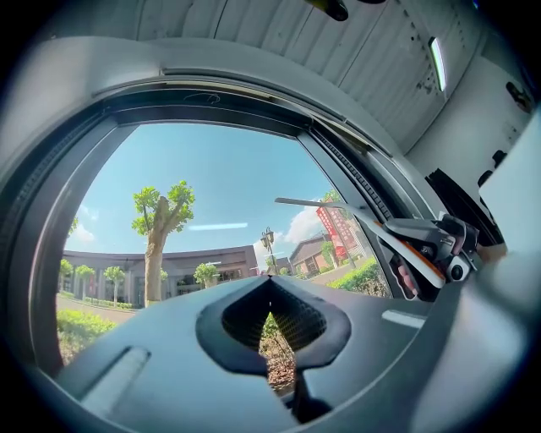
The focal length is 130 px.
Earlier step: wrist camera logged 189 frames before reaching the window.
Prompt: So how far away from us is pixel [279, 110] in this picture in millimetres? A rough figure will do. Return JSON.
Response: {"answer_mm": 389}

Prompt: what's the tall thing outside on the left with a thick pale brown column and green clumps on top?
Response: It's a tree with leafy, cut-back branches.

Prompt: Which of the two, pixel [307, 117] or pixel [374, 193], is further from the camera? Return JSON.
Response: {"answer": "pixel [307, 117]"}

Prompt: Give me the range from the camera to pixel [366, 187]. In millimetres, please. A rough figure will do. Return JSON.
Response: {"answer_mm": 286}

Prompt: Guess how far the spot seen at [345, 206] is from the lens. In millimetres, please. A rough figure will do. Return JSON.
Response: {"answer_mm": 204}

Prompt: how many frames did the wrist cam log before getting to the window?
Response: 189 frames

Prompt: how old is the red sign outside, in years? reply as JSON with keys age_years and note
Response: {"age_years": null, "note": "can't tell the sign's age from a photo"}

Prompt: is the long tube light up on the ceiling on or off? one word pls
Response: On

